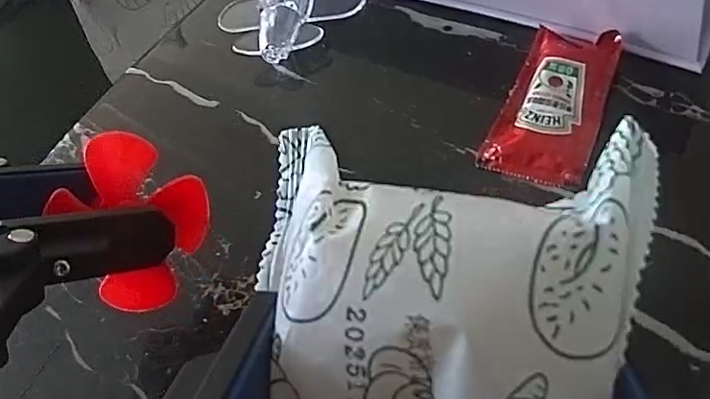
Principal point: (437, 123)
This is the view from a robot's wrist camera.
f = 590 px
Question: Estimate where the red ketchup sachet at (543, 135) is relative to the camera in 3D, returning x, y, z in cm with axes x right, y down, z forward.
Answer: (3.8, -0.3, 20.3)

